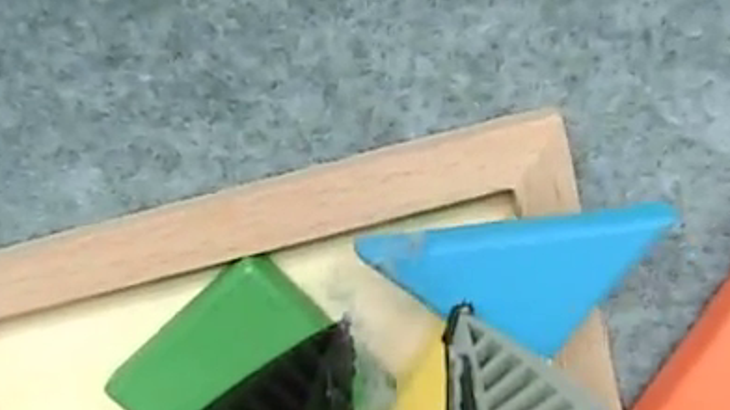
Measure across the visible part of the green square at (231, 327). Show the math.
Physical size ≈ 3.6 cm
Endpoints: (122, 404), (293, 285)
Size in the image = √((293 - 122)² + (404 - 285)²) = 208 px
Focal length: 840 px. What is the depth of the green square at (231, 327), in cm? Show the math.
Distance from the camera = focal length × physical size / size in the image = 840 × 3.6 / 208 = 14.5 cm
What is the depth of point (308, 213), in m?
0.133
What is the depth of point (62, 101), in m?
0.137
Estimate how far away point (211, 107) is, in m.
0.137
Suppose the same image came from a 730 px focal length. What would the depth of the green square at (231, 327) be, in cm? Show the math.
Distance from the camera = focal length × physical size / size in the image = 730 × 3.6 / 208 = 12.6 cm
